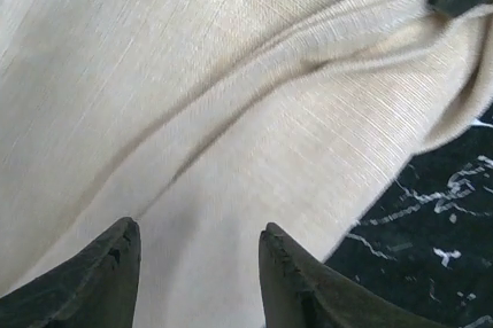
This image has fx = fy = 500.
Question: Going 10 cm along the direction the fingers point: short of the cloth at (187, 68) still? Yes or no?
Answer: no

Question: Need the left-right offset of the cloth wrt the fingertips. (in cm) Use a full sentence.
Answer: The side-to-side move that centers the gripper on the cloth is 0.3 cm left.

